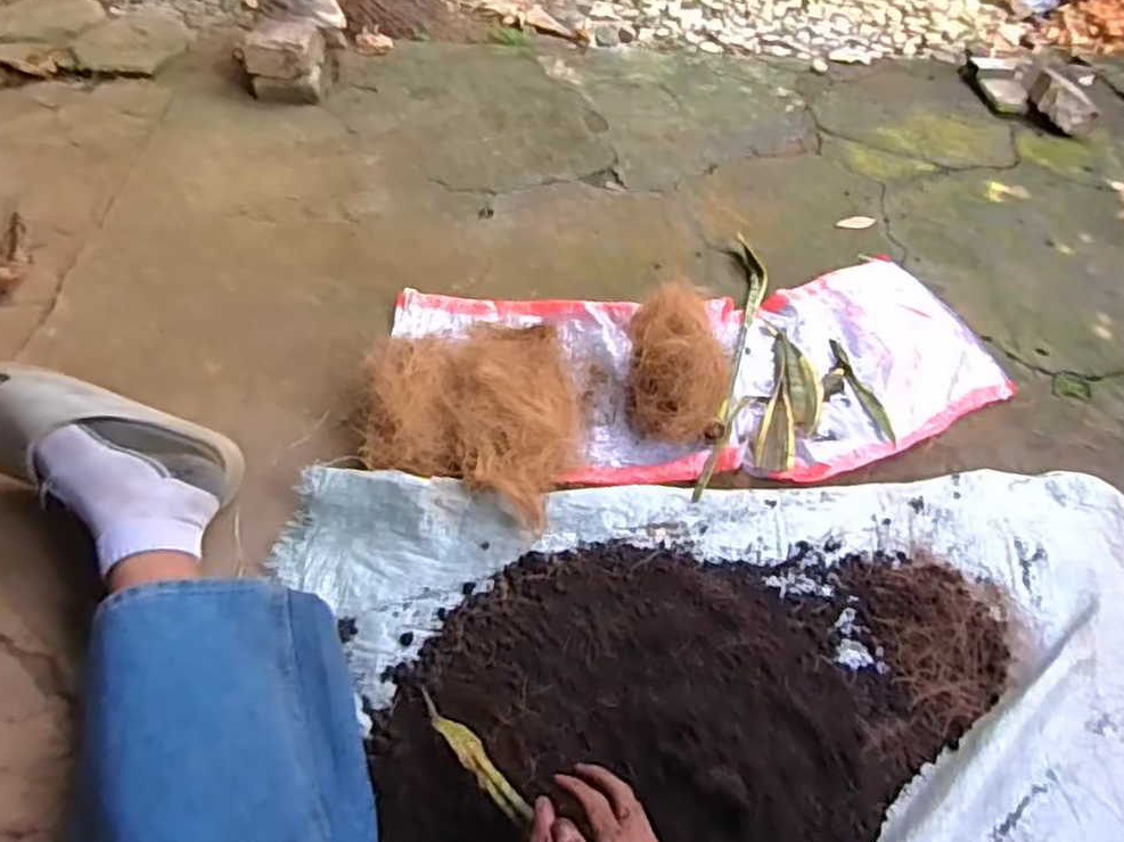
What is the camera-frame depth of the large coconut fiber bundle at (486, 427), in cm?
86.6
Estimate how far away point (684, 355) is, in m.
0.869
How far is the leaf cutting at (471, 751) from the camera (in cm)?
63.3
